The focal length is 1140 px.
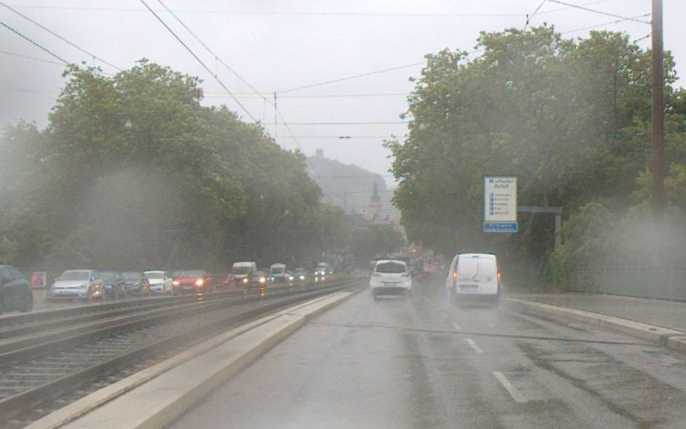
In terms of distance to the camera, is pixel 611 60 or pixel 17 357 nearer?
pixel 17 357

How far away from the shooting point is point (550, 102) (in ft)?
213

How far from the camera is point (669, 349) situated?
1775cm

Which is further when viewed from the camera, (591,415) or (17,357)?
(17,357)

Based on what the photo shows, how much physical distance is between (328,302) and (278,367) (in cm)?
1896

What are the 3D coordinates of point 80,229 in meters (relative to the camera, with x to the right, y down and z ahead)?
(-18.33, 1.02, 81.41)

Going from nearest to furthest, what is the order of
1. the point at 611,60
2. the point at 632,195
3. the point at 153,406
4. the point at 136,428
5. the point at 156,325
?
the point at 136,428, the point at 153,406, the point at 156,325, the point at 632,195, the point at 611,60

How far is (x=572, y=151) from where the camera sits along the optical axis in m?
65.0

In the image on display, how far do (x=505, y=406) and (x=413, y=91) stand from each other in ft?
203

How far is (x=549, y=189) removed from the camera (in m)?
69.0

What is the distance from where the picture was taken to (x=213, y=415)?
33.2 feet

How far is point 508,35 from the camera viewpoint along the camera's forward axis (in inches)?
2690

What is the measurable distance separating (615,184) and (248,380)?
182 ft

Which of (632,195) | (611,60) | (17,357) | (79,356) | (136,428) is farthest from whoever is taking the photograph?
(611,60)

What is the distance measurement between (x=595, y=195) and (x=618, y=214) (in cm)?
326

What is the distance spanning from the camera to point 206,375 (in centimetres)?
1208

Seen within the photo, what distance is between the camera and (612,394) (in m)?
11.9

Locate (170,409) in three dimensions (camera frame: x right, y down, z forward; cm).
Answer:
(-146, 157, 971)

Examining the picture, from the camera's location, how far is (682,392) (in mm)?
12219

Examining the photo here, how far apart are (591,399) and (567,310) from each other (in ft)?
63.7

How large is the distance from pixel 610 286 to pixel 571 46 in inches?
998

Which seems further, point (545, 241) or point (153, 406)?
point (545, 241)

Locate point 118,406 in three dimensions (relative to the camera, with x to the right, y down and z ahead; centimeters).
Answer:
(-182, 149, 940)
